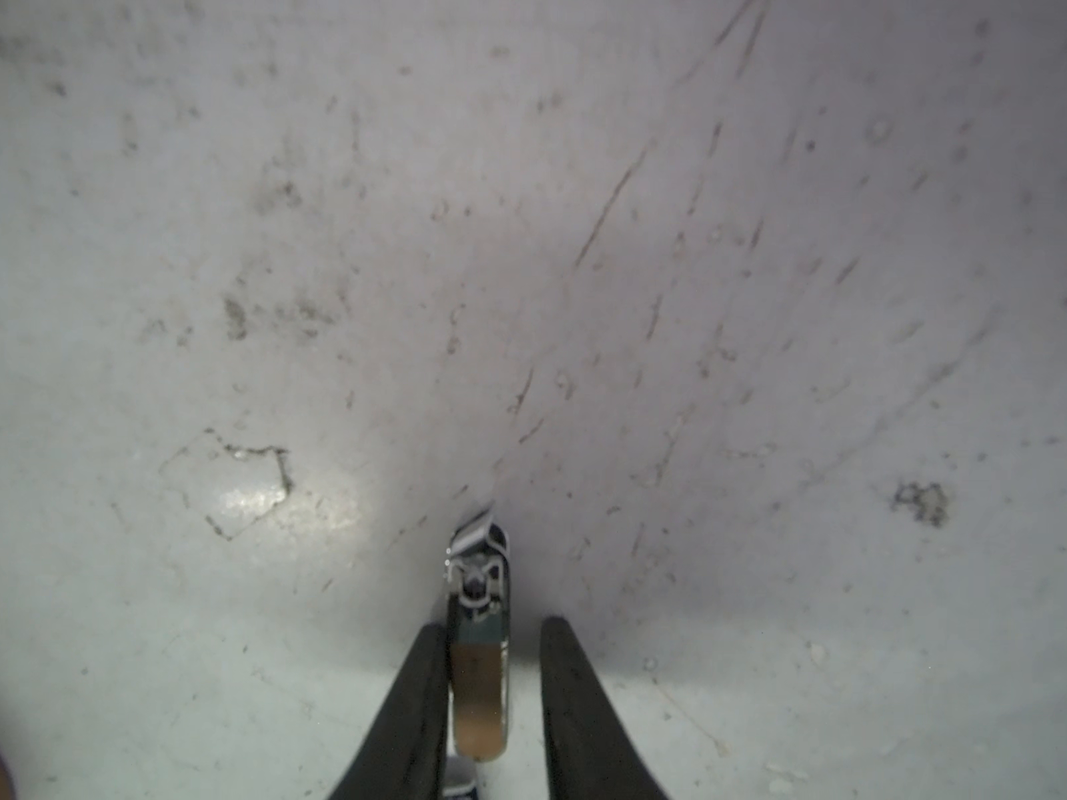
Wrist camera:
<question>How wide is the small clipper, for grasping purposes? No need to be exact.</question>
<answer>12 millimeters.</answer>
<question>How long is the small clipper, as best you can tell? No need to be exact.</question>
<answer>53 millimeters.</answer>
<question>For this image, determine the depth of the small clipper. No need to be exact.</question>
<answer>89 millimeters.</answer>
